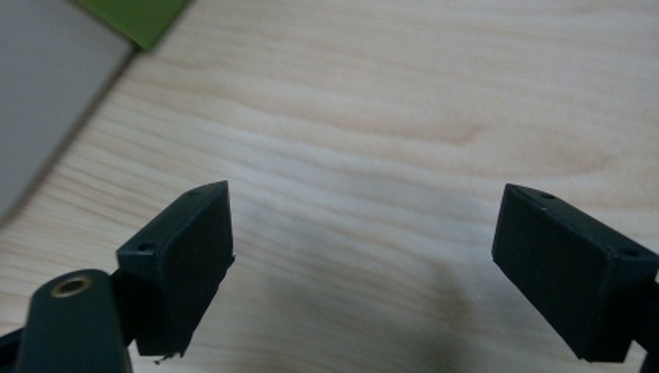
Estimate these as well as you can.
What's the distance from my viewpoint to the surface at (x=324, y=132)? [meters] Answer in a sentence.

Seen from the camera, the surface at (x=324, y=132) lies at a depth of 0.145 meters.

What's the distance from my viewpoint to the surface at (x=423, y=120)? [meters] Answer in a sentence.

Seen from the camera, the surface at (x=423, y=120) lies at a depth of 0.147 meters.

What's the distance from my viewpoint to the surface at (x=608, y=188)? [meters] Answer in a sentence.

Seen from the camera, the surface at (x=608, y=188) lies at a depth of 0.130 meters.

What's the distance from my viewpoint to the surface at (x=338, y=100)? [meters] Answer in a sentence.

Seen from the camera, the surface at (x=338, y=100) lies at a depth of 0.153 meters.

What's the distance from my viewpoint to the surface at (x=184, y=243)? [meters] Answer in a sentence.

Seen from the camera, the surface at (x=184, y=243) lies at a depth of 0.067 meters.

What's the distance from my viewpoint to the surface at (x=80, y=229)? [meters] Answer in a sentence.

Seen from the camera, the surface at (x=80, y=229) lies at a depth of 0.126 meters.

